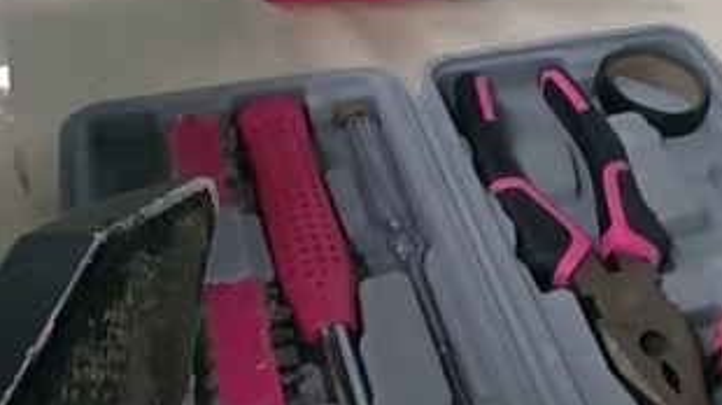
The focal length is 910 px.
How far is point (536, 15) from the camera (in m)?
0.394
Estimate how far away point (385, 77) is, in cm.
32.9
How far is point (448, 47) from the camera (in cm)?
37.1
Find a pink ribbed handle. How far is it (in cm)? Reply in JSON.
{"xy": [310, 254], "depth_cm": 27.2}
